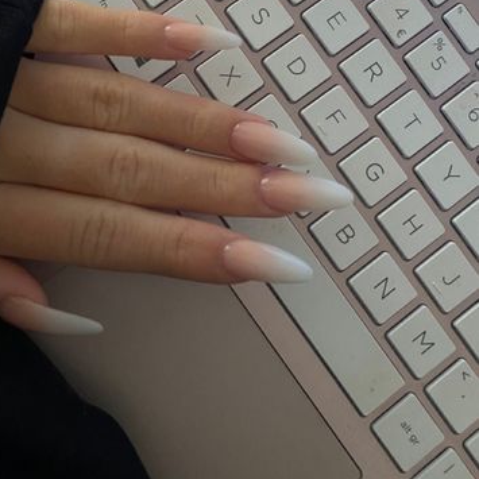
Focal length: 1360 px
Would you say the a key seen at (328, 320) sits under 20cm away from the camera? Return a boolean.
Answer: false
